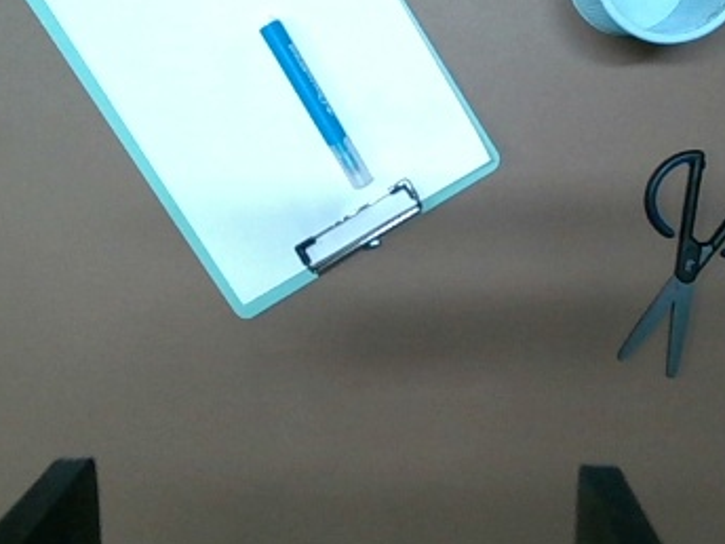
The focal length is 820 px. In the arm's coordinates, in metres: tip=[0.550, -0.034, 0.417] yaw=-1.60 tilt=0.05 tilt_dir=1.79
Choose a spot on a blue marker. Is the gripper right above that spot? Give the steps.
Blue marker: at (283, 49)
Spot straight below the gripper: (403, 200)
Error right in the image ≈ -0.079 m
Error up in the image ≈ 0.104 m
Image right, in the arm's axes = (cos(yaw), sin(yaw)) = (cos(-1.60), sin(-1.60)) = (-0.029, -1.000)
Image up, in the arm's axes = (-sin(yaw), cos(yaw)) = (1.000, -0.029)
Move = error right * image right + error up * image up = -0.079 * (-0.029, -1.000) + 0.104 * (1.000, -0.029) = (0.106, 0.076) m
New position = tip + move = (0.550, -0.034) + (0.106, 0.076) = (0.656, 0.042) m
Distance to move = sqrt(0.106^2 + 0.076^2) = 0.130 m
Lined up (within 0.02 m)? 0.130 >= 0.02, so no
